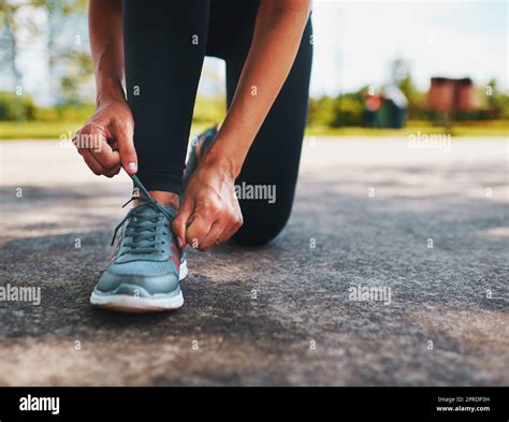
Does the sneaker located at (143, 262) lie beyond 700 millimeters of the camera? -> Yes.
Is the shoe sole located at (141, 301) nearer to the camera than the surface at (106, 54), or the other way round? Tell me briefly. -> The shoe sole located at (141, 301), by the look of it.
For this image, determine the depth of the surface at (112, 14). Tell me briefly. -> Maybe 1111 millimeters.
